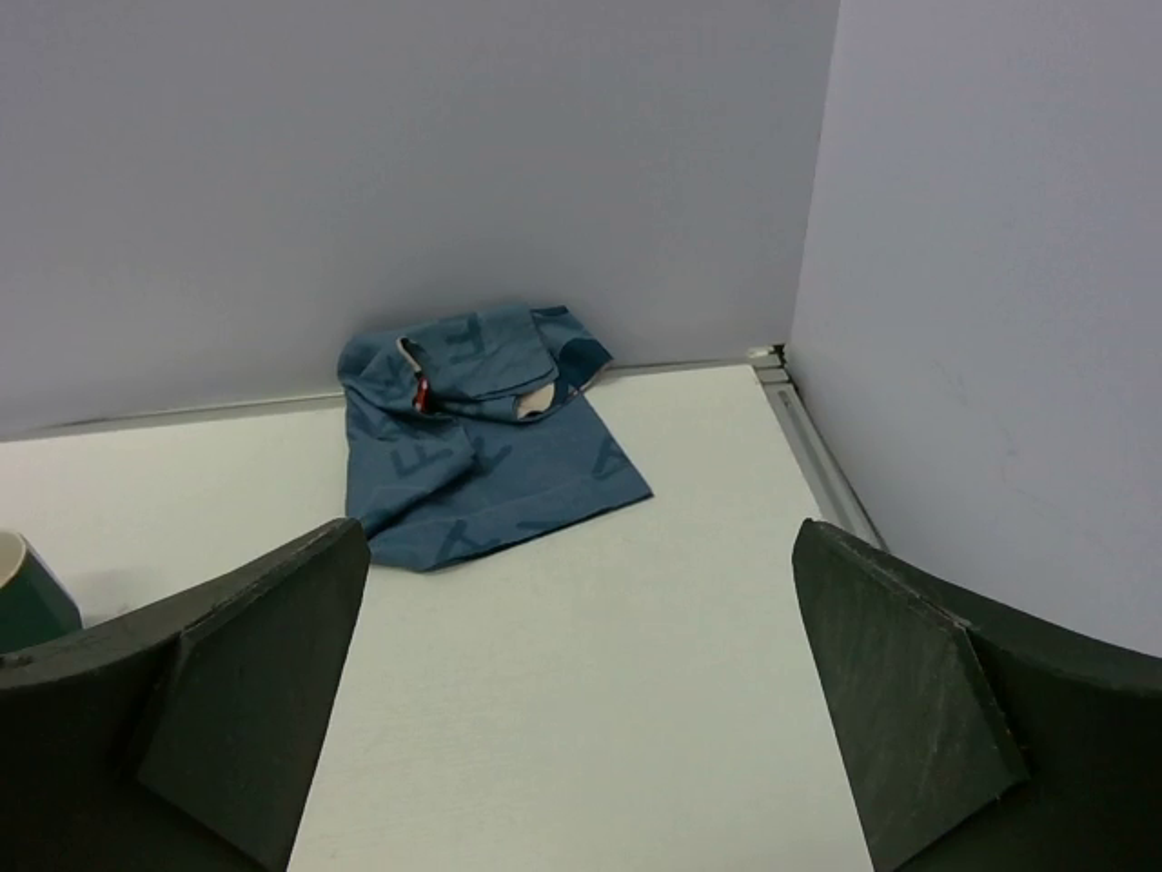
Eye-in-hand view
As for the blue cloth placemat and the mug, the farther away is the blue cloth placemat.
Side to side, the width of the blue cloth placemat is about 25.7 cm.
